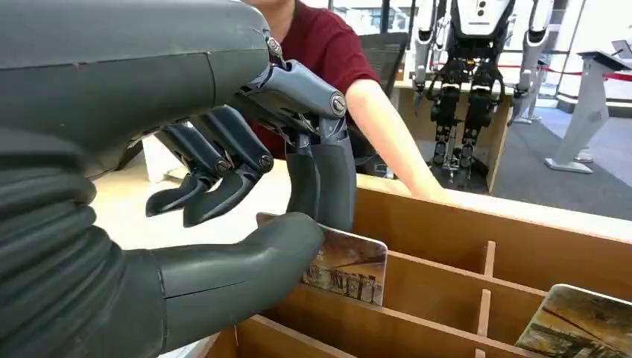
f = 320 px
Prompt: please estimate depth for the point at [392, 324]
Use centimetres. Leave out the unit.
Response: 12.8

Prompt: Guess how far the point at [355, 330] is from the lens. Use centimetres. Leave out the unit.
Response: 13.7

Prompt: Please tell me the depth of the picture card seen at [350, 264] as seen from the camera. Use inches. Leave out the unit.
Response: 4.8

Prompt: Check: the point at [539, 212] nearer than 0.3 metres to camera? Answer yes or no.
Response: no

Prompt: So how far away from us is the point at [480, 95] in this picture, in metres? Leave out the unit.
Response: 1.668

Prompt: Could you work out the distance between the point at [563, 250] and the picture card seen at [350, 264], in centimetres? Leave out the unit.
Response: 9.4

